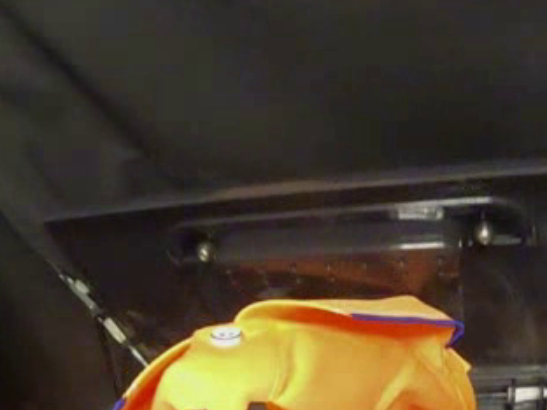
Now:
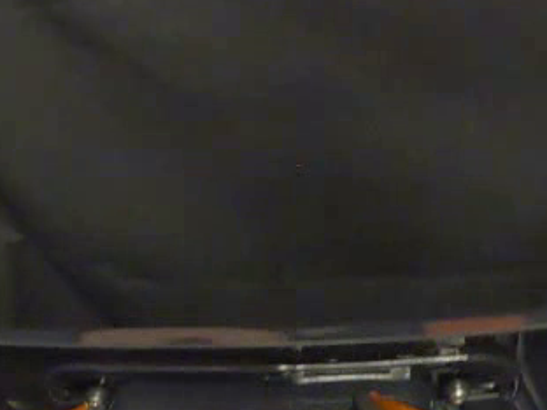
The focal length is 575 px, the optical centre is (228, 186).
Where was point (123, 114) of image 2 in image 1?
[218, 36]
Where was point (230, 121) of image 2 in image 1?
[311, 35]
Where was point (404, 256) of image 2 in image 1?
[478, 150]
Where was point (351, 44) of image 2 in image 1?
out of view
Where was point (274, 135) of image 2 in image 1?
[351, 45]
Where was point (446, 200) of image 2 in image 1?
[510, 97]
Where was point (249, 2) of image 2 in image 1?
out of view
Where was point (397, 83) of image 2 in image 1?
out of view
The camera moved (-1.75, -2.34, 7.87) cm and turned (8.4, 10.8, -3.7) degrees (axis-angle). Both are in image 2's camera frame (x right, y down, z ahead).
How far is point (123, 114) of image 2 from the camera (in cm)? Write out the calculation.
Match in image 1: (218, 36)
Lens distortion: too large to triangulate
Depth by eye ≈ 52.8 cm
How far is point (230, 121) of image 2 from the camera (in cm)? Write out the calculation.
Match in image 1: (311, 35)
Lens distortion: too large to triangulate
Depth by eye ≈ 51.2 cm
